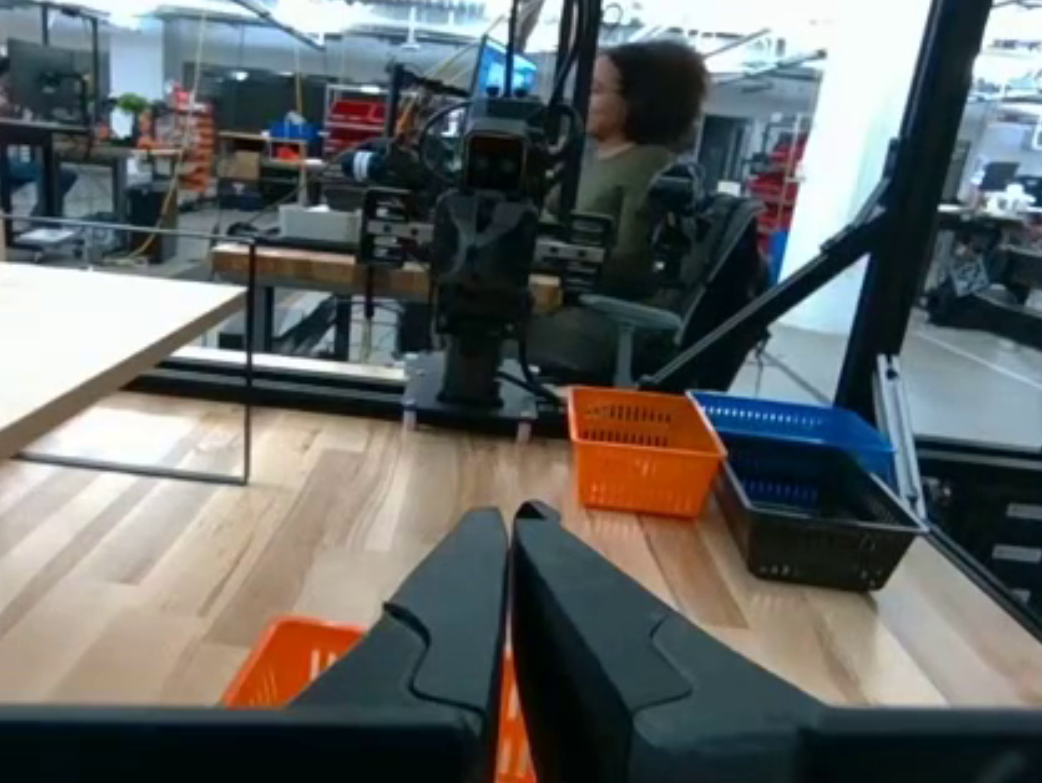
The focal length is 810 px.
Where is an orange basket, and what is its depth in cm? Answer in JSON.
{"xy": [664, 472], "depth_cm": 61.3}
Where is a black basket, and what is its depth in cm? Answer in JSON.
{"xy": [823, 527], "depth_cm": 51.8}
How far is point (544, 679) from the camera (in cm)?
8.2
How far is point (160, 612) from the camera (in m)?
0.443
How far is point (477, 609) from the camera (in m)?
0.074
